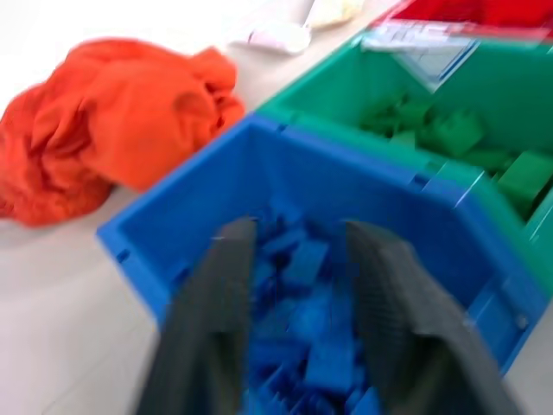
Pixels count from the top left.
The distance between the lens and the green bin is 0.285 m.
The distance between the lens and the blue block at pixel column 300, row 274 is 0.207 m.
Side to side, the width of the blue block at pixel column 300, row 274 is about 0.019 m.
